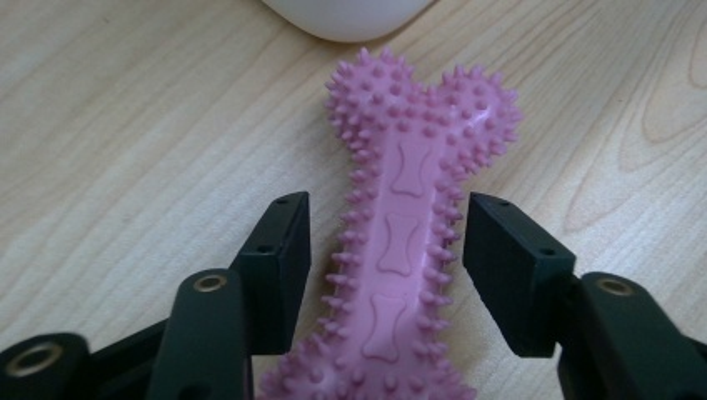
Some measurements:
Compute the depth of the pink spiky rubber bone located at (407, 167) in camera coordinates.
Answer:
0.083 meters
When you look at this photo, can you tell me which of the two, the point at (497, 129) or the point at (152, 265), is positioned farther away from the camera that took it?
Answer:
the point at (152, 265)
Can you tell how far the point at (65, 69) is from the camera?
Answer:
0.137 meters
Depth reading at the point at (534, 194)?
Answer:
0.122 meters
In this image, is the point at (479, 210) over 0.16 meters away from the camera?
Answer:
no
Camera distance of the point at (50, 265)?
Answer:
0.119 meters
Find the depth of the point at (24, 257).
Answer:
0.120 meters
